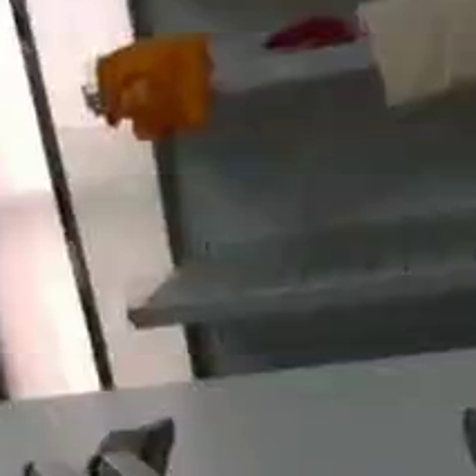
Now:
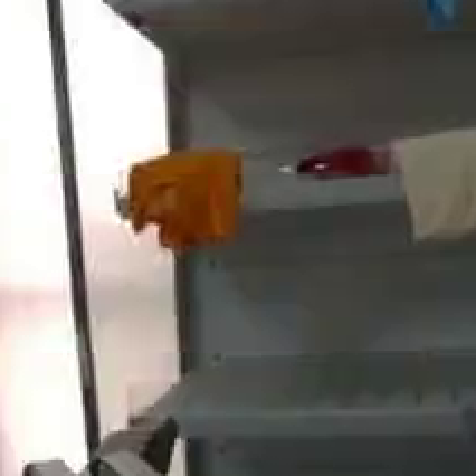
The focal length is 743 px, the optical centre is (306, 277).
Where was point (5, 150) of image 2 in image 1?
out of view
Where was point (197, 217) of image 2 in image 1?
[170, 106]
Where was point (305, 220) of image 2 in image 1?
[279, 99]
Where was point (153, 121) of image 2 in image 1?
[114, 13]
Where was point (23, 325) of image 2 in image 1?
[12, 233]
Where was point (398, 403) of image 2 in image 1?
[387, 269]
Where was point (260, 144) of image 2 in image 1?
[225, 22]
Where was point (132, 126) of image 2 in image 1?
[94, 20]
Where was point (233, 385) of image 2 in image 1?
[226, 270]
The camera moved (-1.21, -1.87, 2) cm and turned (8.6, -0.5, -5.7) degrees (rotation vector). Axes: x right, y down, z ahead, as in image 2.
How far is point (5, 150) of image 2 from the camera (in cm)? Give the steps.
Same point in image 1: out of view, so can't triangulate
Estimated depth ≈ 187.6 cm
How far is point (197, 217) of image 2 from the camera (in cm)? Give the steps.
Same point in image 1: (170, 106)
Lens distortion: small
Corrected for the turn = (170, 106) rotated by (-8.6, 0.5, 5.7) degrees = (192, 208)
Disparity in y = 208 − 217 = -9 px, too small to triangulate
Estimated depth ≈ 115.4 cm
